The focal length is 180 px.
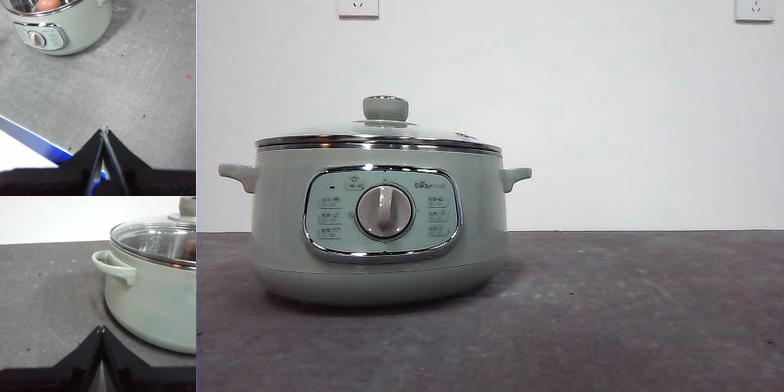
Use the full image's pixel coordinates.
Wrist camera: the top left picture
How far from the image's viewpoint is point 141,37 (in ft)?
1.50

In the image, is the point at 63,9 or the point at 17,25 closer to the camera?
the point at 63,9

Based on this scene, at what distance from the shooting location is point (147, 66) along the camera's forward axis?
0.42 m

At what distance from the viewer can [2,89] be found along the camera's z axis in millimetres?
463

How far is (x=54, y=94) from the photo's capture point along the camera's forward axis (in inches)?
16.88

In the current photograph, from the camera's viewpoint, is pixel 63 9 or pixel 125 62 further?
pixel 125 62

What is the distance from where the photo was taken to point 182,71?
0.39 metres

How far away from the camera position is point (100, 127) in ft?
1.23

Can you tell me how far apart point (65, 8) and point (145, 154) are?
31.0 centimetres

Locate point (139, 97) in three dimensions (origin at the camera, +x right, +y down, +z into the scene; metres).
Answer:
(0.087, -0.002, 0.387)

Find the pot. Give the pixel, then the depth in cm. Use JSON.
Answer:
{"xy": [59, 28], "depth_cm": 37.6}

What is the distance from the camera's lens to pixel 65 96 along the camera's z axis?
1.385 feet

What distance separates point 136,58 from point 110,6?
0.452ft

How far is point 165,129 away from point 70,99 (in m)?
0.21

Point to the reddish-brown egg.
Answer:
[48, 3]

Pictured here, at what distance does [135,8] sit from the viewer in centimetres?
50.7

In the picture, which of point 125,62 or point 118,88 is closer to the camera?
point 118,88

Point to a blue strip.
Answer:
(21, 134)

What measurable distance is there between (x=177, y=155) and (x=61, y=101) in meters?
0.26

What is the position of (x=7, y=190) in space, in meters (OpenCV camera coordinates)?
(-0.026, 0.026, 0.054)
